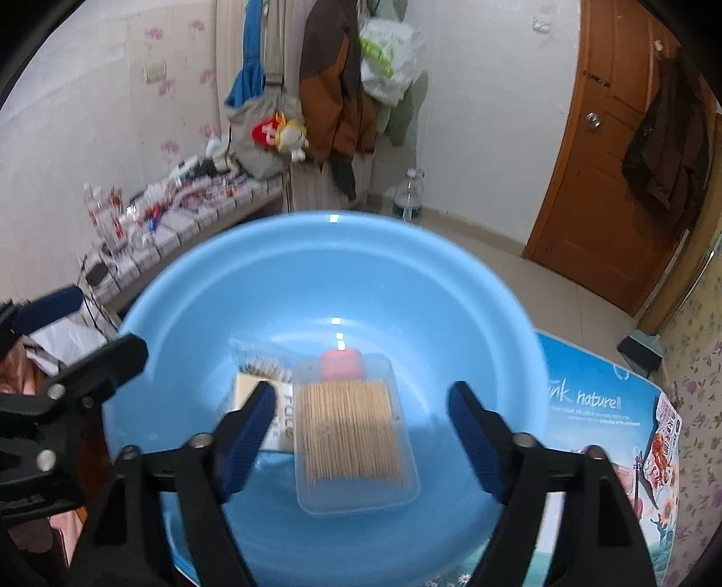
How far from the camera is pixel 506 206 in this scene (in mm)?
1223

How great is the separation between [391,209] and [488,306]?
1481 mm

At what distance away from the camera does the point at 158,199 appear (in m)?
0.655

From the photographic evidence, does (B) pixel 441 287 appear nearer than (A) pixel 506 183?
Yes

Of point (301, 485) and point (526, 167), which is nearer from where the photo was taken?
point (301, 485)

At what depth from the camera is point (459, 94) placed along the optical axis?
959 mm

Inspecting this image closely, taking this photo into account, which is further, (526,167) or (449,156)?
(449,156)

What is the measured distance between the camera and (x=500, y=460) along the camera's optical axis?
6.2 cm

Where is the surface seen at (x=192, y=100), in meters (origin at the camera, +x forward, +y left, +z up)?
(0.708, 0.682, 0.840)

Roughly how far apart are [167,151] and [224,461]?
1201mm

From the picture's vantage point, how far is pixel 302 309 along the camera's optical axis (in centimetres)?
23.8

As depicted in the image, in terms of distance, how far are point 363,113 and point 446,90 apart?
0.568m

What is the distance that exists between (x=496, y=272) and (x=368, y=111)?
923 mm

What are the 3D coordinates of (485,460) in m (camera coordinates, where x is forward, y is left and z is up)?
(0.070, -0.038, -0.046)

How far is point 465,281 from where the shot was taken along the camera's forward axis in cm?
18.0

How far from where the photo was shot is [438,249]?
194 mm

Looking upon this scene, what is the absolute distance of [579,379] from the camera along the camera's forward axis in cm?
21.9

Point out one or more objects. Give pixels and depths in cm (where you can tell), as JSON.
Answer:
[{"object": "light blue basin", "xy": [451, 289], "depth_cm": 18.9}, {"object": "pink cylinder", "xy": [342, 364], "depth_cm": 19.0}, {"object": "blue printed board", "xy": [609, 407]}]
